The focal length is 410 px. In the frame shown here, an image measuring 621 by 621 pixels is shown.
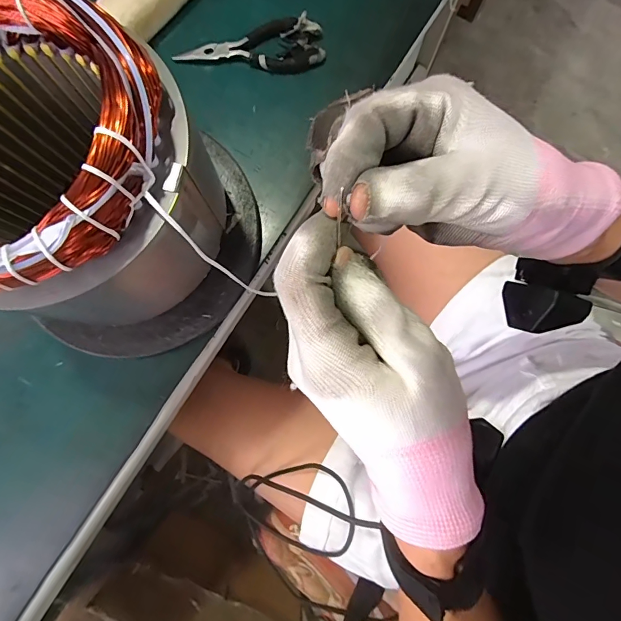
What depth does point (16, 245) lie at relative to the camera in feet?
0.526

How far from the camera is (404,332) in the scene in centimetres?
16.6

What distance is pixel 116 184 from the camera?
0.546 ft

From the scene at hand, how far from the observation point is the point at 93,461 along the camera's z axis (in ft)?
1.030

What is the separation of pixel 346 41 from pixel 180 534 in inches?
38.47

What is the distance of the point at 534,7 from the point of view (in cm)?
117.6

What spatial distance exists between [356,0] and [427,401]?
37.2cm

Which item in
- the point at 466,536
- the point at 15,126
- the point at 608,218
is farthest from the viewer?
the point at 15,126

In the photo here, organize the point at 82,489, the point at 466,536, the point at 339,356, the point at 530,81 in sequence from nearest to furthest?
the point at 339,356
the point at 466,536
the point at 82,489
the point at 530,81

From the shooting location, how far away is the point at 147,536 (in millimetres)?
902

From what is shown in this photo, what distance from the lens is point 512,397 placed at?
392 millimetres

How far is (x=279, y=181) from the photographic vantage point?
352 mm

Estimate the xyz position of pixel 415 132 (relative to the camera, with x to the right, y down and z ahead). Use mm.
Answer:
(44, -75, 171)

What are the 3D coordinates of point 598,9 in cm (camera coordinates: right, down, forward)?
(83.0, -87.3, 119.0)

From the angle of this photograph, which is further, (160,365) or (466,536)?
(160,365)

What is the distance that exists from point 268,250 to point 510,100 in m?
1.137

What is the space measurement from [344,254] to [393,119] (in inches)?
2.26

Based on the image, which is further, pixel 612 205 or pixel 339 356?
pixel 612 205

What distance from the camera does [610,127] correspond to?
1.134m

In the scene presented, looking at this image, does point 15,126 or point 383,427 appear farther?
point 15,126

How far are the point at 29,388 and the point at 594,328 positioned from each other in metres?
0.563

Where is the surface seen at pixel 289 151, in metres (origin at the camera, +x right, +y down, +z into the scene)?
(-0.018, -0.140, 0.356)

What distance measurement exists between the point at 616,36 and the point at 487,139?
1.475 m
